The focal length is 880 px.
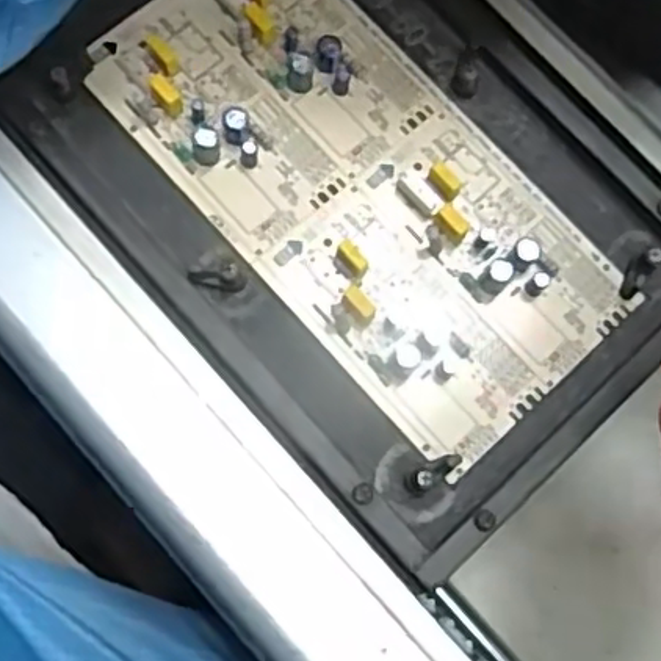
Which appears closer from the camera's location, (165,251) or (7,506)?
(165,251)

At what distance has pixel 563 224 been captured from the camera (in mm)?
338

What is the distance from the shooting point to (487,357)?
0.325m

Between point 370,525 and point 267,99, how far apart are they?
0.166m

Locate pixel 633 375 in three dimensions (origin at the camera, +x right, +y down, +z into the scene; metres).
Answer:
(0.110, 0.016, 0.320)

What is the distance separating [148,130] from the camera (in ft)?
1.103

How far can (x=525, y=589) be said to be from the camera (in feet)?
1.306

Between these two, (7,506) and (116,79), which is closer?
(116,79)

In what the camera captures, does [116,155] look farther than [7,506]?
No

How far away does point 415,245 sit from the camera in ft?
1.093

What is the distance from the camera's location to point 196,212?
1.093ft

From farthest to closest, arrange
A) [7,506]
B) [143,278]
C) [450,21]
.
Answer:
[7,506], [450,21], [143,278]

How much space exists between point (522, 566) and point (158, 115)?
9.90 inches

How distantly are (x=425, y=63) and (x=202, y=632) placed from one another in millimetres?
325

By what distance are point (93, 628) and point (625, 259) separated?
323 millimetres

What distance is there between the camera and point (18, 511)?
1.732ft

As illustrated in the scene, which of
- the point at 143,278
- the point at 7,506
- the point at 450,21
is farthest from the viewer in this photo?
the point at 7,506

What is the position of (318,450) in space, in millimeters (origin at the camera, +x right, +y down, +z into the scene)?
(-4, 41, 305)

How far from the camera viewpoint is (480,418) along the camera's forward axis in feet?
1.049

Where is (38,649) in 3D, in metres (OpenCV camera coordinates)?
(-0.145, 0.158, 0.445)

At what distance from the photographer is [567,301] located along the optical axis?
332mm

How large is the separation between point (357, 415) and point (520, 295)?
7.7cm

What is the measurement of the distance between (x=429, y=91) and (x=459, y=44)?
2.4 cm
